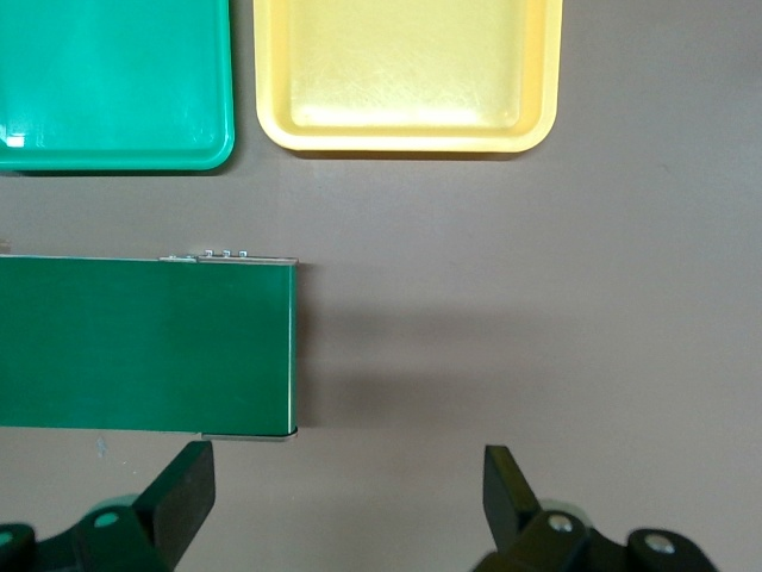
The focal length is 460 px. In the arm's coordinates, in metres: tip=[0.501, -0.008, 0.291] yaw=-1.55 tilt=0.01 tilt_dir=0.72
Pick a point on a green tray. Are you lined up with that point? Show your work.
Green tray: at (113, 85)
Going straight down, the gripper lands at: (372, 316)
Error right in the picture ≈ -0.237 m
Error up in the picture ≈ 0.223 m
Picture right, in the arm's axes = (cos(yaw), sin(yaw)) = (cos(-1.55), sin(-1.55)) = (0.021, -1.000)
Picture up, in the arm's axes = (-sin(yaw), cos(yaw)) = (1.000, 0.021)
Move = error right * picture right + error up * picture up = -0.237 * (0.021, -1.000) + 0.223 * (1.000, 0.021) = (0.218, 0.242) m
Target = tip + move = (0.501, -0.008) + (0.218, 0.242) = (0.719, 0.234) m
Distance to move = sqrt(0.218^2 + 0.242^2) = 0.326 m
Lined up (within 0.02 m)? 0.326 >= 0.02, so no
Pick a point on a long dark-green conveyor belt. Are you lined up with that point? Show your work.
Long dark-green conveyor belt: at (143, 346)
Going straight down, the gripper lands at: (372, 316)
Error right in the picture ≈ -0.193 m
Error up in the picture ≈ -0.011 m
Picture right, in the arm's axes = (cos(yaw), sin(yaw)) = (cos(-1.55), sin(-1.55)) = (0.021, -1.000)
Picture up, in the arm's axes = (-sin(yaw), cos(yaw)) = (1.000, 0.021)
Move = error right * picture right + error up * picture up = -0.193 * (0.021, -1.000) + (-0.011) * (1.000, 0.021) = (-0.015, 0.193) m
Target = tip + move = (0.501, -0.008) + (-0.015, 0.193) = (0.486, 0.185) m
Distance to move = sqrt((-0.015)^2 + 0.193^2) = 0.194 m
Lined up (within 0.02 m)? 0.194 >= 0.02, so no
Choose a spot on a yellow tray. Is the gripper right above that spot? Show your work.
Yellow tray: at (405, 72)
Going straight down, the gripper lands at: (372, 316)
Error right in the picture ≈ 0.035 m
Error up in the picture ≈ 0.229 m
Picture right, in the arm's axes = (cos(yaw), sin(yaw)) = (cos(-1.55), sin(-1.55)) = (0.021, -1.000)
Picture up, in the arm's axes = (-sin(yaw), cos(yaw)) = (1.000, 0.021)
Move = error right * picture right + error up * picture up = 0.035 * (0.021, -1.000) + 0.229 * (1.000, 0.021) = (0.230, -0.030) m
Target = tip + move = (0.501, -0.008) + (0.230, -0.030) = (0.731, -0.038) m
Distance to move = sqrt(0.230^2 + (-0.030)^2) = 0.232 m
Lined up (within 0.02 m)? 0.232 >= 0.02, so no
